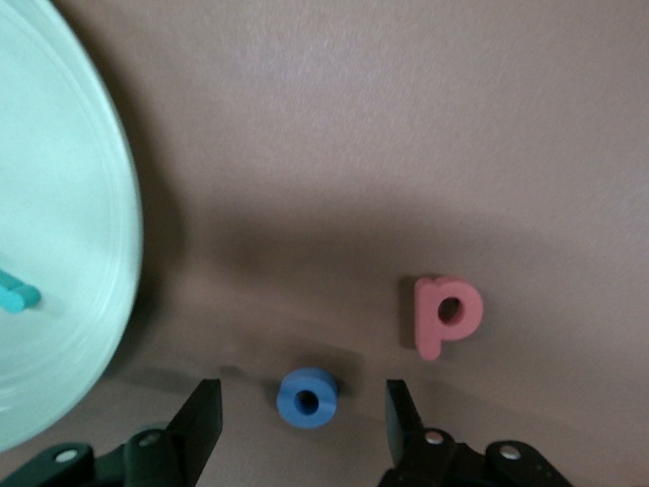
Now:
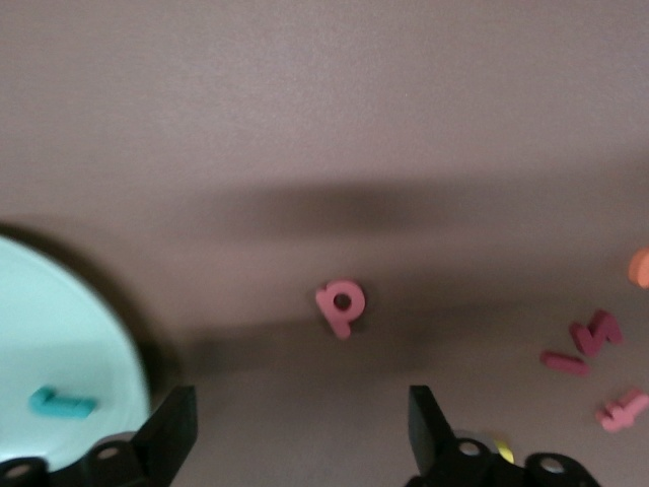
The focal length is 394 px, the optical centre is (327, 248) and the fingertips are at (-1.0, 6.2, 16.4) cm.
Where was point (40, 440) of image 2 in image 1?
out of view
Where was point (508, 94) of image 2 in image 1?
out of view
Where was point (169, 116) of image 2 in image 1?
out of view
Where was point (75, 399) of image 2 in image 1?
[13, 280]
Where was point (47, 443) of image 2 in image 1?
out of view
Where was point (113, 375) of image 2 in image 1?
[83, 271]
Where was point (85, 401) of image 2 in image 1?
[26, 289]
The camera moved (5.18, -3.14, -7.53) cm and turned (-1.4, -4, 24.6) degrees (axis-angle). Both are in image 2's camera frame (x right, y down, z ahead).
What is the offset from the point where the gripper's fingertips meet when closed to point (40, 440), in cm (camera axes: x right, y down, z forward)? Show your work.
Match in image 1: out of view, so can't triangulate
Depth by eye ≈ 24.1 cm
Right of the camera ≈ -17.8 cm
Down from the camera ≈ 11.9 cm
From the fingertips = (right, down, depth) - fingertips = (-17.8, 11.9, 24.1) - (-1.0, 6.2, 16.4) = (-16.8, 5.7, 7.7) cm
Between the fingers? no
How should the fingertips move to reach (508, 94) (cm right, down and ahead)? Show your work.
Match in image 1: out of view, so can't triangulate
Depth by eye ≈ 20.5 cm
Right of the camera = (x - centre x) · depth / focal length = (508 - 327) · 20.5 / 394 = 9.4 cm
Down from the camera = (y - centre y) · depth / focal length = (94 - 248) · 20.5 / 394 = -8.0 cm
From the fingertips = (right, down, depth) - fingertips = (9.4, -8.0, 20.5) - (-1.0, 6.2, 16.4) = (10.4, -14.2, 4.1) cm
Between the fingers? no
